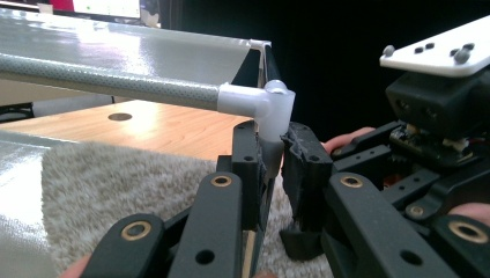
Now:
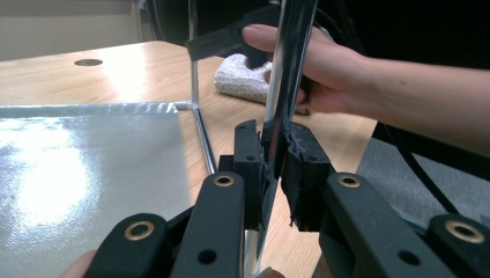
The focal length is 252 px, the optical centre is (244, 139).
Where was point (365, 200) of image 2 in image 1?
on the gripper
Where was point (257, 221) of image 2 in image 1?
on the gripper
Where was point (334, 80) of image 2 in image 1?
hidden
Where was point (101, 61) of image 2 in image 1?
[130, 116]
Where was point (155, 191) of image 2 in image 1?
hidden
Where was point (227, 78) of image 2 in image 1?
hidden
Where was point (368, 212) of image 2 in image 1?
on the gripper
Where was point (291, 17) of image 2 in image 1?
moved
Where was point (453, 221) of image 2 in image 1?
on the gripper
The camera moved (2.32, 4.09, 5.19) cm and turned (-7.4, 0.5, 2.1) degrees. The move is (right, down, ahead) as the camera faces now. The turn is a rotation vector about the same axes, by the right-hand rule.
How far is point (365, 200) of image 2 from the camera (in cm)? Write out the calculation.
Same point in image 1: it moves with the camera, so can't triangulate
Depth by eye: about 6.5 cm
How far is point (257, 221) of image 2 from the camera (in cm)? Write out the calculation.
Same point in image 1: it moves with the camera, so can't triangulate
Depth by eye: about 8.3 cm
